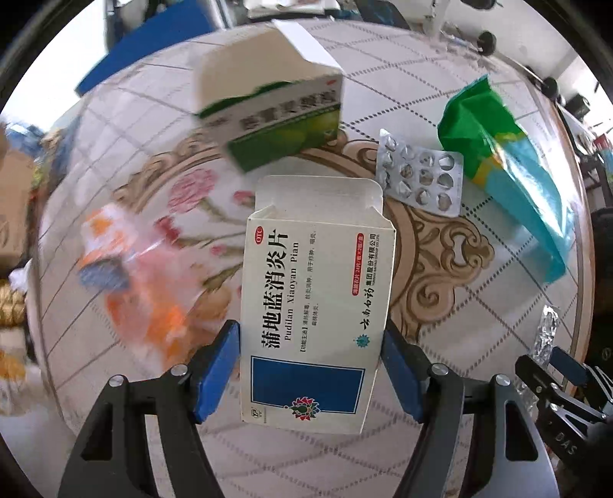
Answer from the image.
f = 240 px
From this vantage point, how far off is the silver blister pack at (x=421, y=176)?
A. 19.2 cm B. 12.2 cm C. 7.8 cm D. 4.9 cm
A
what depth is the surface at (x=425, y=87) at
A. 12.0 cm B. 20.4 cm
B
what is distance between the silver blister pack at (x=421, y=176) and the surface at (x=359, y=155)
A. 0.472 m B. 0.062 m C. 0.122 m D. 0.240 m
B
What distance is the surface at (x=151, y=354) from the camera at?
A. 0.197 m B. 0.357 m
A
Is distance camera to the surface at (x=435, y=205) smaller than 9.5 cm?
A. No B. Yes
A
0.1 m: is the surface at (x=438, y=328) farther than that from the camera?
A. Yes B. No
A
